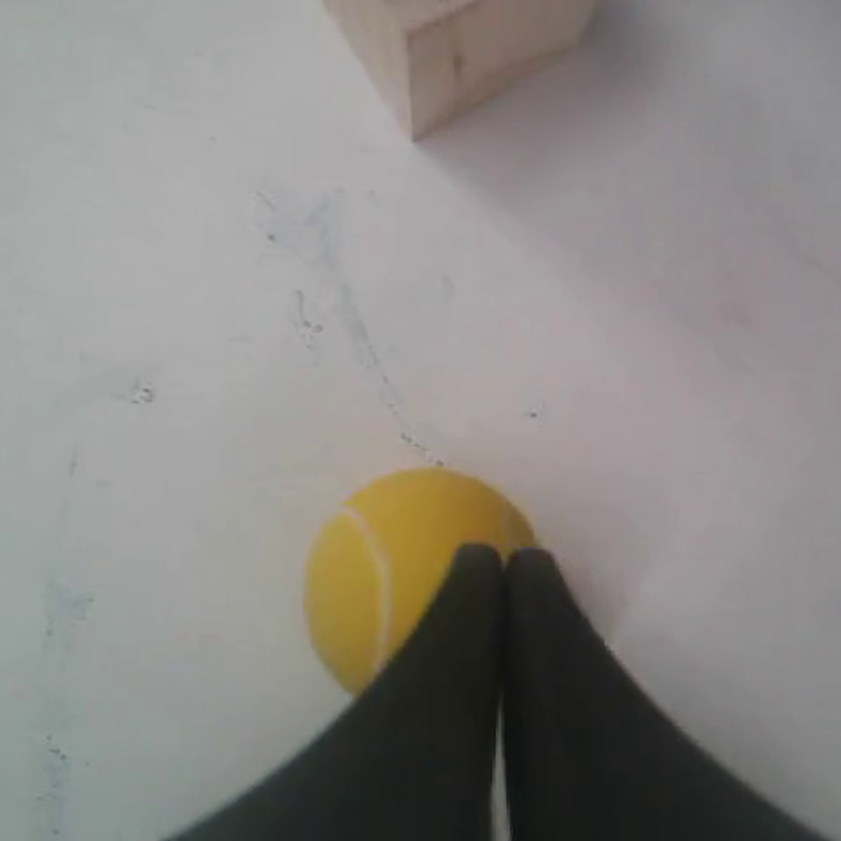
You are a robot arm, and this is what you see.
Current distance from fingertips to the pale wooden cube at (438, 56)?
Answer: 0.150 m.
